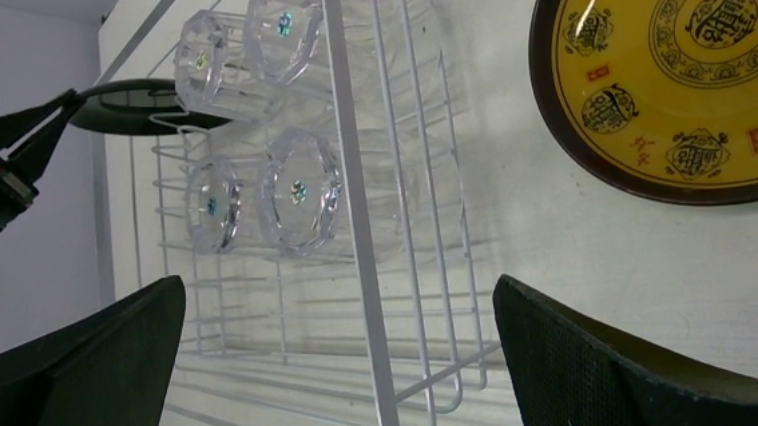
<question>In the photo, is the patterned yellow plate at column 643, row 44 right or left of the rack at column 317, row 346?</question>
<answer>right</answer>
<question>For reaching the patterned yellow plate at column 643, row 44, does the rack at column 317, row 346 go up or down in the picture?</question>
<answer>up</answer>
<question>To end up at the rack at column 317, row 346, does the patterned yellow plate at column 643, row 44 have to move farther from the camera or closer to it?</question>
<answer>farther</answer>
